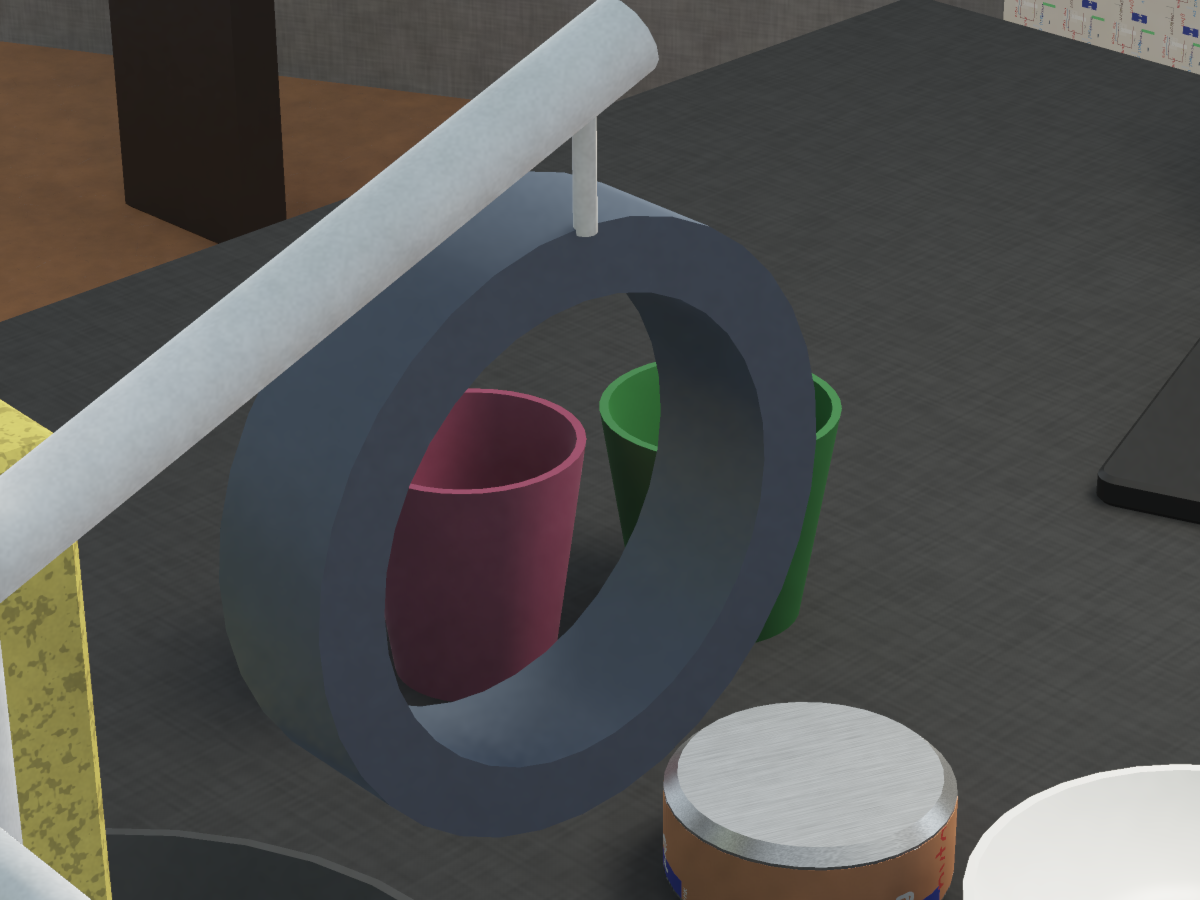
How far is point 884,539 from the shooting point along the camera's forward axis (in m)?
1.07

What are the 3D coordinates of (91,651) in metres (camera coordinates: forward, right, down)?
(1.004, -0.169, 0.067)

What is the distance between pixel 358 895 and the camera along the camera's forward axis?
80.6 centimetres

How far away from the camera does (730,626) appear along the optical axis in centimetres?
48.3

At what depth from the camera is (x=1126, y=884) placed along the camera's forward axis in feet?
2.84

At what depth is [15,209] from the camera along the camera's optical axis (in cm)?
385.1

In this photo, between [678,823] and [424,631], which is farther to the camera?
[424,631]

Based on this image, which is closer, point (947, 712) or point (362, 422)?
point (362, 422)

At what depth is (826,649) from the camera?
1002 mm

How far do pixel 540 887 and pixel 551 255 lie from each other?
47.9 cm

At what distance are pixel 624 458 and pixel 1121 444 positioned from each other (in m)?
0.23

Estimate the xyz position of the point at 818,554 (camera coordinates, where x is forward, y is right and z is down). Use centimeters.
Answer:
(106.0, 7.7, 3.7)

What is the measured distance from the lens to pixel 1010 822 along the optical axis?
2.804 feet

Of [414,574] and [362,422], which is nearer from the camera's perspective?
[362,422]

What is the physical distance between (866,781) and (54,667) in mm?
435

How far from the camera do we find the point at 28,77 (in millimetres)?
4297
